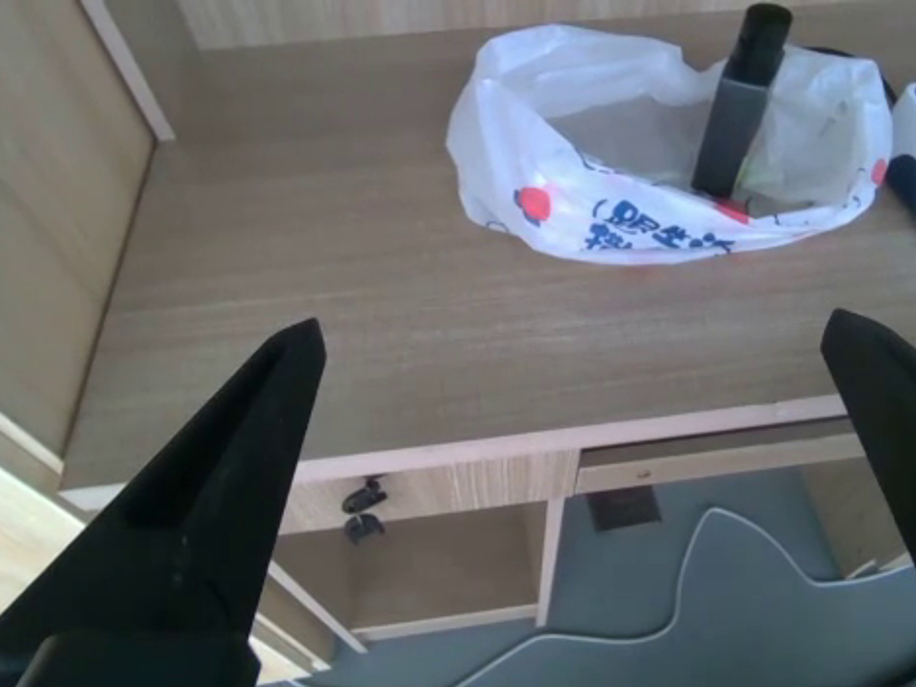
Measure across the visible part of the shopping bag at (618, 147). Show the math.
Physical size ~ 30.3 cm
Edge pixels: (447, 131), (883, 173)
Apparent size = sqrt((883 - 447)**2 + (173 - 131)**2) = 438 px
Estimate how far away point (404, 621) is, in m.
0.87
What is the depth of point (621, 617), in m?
1.00
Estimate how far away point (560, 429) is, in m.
0.40
